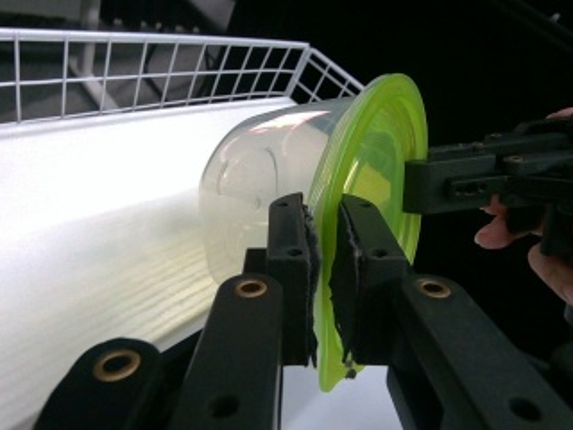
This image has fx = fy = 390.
[INFO] d_depth(pixel (405, 42), pixel (563, 199)) (metres): 0.95
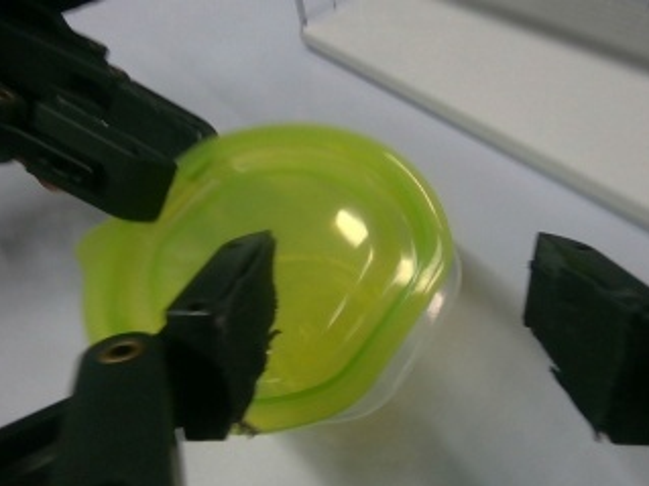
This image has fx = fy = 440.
[INFO] d_depth(pixel (338, 108), pixel (123, 350)) (metres): 0.20
